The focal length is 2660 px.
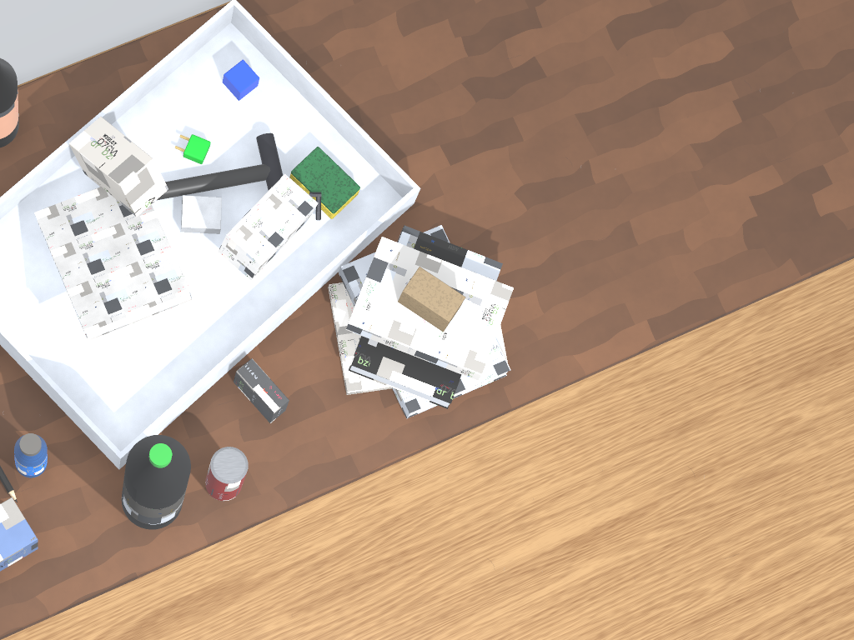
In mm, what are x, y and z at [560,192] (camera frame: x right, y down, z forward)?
(202, -193, 4028)

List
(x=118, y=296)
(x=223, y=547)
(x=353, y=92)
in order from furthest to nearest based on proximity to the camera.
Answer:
1. (x=223, y=547)
2. (x=353, y=92)
3. (x=118, y=296)

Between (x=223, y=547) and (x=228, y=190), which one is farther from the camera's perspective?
(x=223, y=547)

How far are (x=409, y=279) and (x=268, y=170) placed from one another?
0.943 feet

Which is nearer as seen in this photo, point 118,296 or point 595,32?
point 118,296

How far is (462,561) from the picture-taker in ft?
15.108

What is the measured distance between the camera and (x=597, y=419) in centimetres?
470.4

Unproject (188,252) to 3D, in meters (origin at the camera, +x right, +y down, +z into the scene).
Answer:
(-0.353, -0.099, 3.921)

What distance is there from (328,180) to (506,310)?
329mm

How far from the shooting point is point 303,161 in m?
3.946

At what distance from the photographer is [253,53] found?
13.175ft

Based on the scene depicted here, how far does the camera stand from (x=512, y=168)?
158.58 inches

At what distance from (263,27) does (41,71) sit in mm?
873

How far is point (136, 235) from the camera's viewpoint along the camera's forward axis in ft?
12.557

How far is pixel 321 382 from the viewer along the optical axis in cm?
390.1

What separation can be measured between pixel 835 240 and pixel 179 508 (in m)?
1.094

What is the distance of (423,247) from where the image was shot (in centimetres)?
388.8
